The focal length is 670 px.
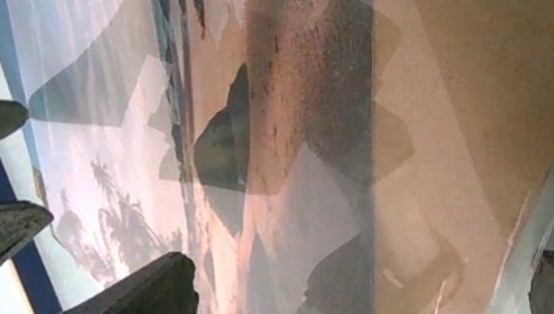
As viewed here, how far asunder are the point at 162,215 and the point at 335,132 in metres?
0.138

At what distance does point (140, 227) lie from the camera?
12.86 inches

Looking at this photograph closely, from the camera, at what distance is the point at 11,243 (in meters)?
0.322

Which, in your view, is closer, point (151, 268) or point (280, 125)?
point (151, 268)

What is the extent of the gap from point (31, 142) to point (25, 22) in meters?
0.090

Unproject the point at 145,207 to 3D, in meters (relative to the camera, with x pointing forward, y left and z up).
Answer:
(0.312, 0.058, -0.023)

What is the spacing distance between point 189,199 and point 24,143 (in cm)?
22.0

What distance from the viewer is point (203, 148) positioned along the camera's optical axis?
24.8 cm

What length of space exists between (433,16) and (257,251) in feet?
0.407

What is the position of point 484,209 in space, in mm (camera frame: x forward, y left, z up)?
(149, -48, -12)

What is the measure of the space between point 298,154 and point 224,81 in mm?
38

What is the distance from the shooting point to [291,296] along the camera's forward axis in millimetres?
232

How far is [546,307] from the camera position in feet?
0.425

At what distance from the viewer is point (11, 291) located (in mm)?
674

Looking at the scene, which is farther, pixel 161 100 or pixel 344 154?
pixel 161 100

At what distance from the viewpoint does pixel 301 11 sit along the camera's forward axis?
0.177m

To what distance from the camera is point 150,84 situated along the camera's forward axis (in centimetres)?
26.5

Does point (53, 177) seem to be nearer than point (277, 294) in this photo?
No

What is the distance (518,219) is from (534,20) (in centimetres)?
4.4

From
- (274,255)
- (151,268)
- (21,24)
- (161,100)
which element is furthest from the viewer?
(21,24)

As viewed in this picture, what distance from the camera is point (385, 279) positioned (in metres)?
0.186

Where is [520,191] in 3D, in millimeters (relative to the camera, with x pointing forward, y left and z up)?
(139, -53, -7)

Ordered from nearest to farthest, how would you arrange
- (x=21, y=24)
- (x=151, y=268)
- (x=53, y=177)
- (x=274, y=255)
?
1. (x=151, y=268)
2. (x=274, y=255)
3. (x=21, y=24)
4. (x=53, y=177)
